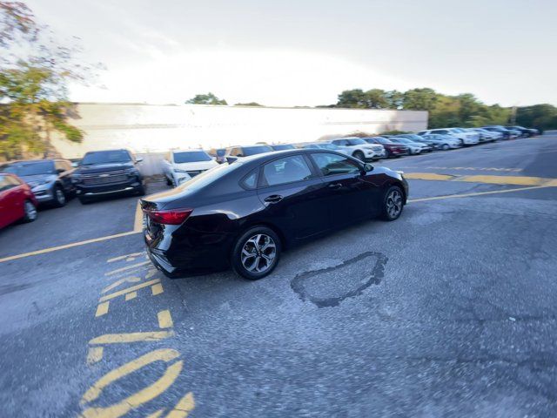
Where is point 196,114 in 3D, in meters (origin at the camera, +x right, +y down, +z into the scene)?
(-8.20, -9.41, 28.00)

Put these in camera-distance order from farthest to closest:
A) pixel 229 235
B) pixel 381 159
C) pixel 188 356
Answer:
pixel 381 159, pixel 229 235, pixel 188 356

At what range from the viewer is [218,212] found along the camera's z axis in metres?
3.29

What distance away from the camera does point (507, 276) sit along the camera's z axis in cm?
325

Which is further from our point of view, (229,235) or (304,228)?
(304,228)

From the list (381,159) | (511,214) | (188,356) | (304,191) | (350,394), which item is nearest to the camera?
(350,394)

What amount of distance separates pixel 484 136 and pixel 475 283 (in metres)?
30.0

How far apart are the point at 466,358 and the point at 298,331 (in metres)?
1.34

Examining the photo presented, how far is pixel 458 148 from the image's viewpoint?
23672mm

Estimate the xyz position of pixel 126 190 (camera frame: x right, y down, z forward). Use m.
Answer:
(-5.08, -0.63, 9.39)

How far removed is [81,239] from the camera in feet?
18.9

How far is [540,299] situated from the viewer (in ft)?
9.20

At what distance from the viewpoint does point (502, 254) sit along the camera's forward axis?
3.80 meters

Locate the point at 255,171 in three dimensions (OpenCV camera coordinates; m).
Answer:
(-0.31, -0.50, 3.80)

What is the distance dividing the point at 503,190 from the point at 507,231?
3681 mm

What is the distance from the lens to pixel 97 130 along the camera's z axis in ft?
77.9

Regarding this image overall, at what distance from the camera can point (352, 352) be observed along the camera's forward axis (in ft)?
7.61

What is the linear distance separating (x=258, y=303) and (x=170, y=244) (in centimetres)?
119

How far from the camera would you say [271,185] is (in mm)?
3791

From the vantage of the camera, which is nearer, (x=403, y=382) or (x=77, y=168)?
(x=403, y=382)

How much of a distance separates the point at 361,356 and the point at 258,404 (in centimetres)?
89

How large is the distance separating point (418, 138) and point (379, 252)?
73.8 feet

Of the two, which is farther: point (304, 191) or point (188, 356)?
point (304, 191)
